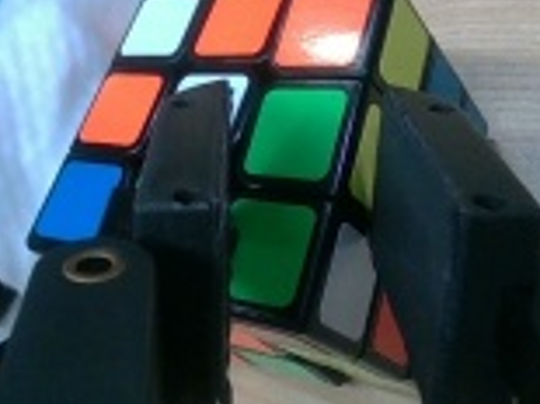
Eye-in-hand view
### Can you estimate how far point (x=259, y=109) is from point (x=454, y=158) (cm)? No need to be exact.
3

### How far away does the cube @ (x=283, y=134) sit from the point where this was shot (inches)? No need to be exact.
4

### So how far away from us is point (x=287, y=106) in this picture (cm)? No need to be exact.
10

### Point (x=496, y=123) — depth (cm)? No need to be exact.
16

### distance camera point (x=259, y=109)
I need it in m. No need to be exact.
0.10

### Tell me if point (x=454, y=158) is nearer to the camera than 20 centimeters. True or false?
True

